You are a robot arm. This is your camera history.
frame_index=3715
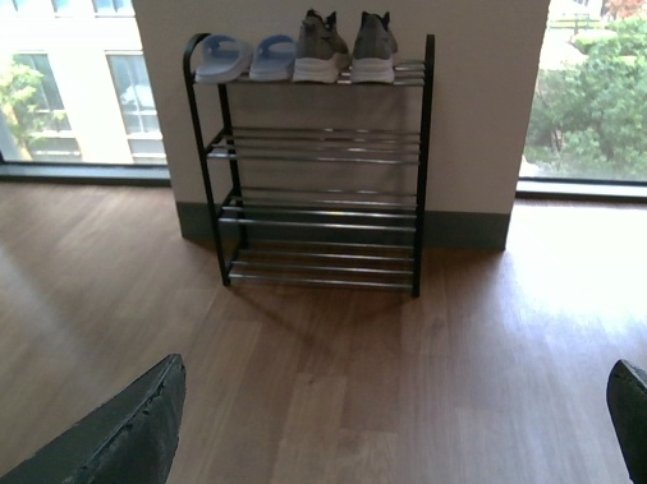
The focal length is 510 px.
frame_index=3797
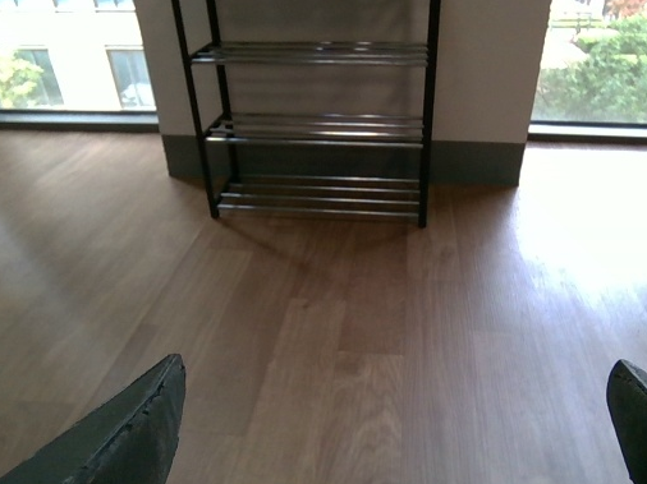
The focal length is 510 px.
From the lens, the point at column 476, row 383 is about 0.748 m away.
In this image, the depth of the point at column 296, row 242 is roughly 1.118 m.
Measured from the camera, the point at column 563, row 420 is 0.684 m away.
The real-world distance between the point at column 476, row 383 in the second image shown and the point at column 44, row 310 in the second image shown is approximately 0.765 m.
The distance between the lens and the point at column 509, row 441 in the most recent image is 0.661 m.
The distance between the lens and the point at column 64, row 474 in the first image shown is 0.069 m.
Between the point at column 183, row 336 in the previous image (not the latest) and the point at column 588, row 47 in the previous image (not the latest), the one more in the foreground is the point at column 183, row 336 in the previous image (not the latest).
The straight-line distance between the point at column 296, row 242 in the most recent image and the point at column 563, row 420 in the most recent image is 0.638 m.
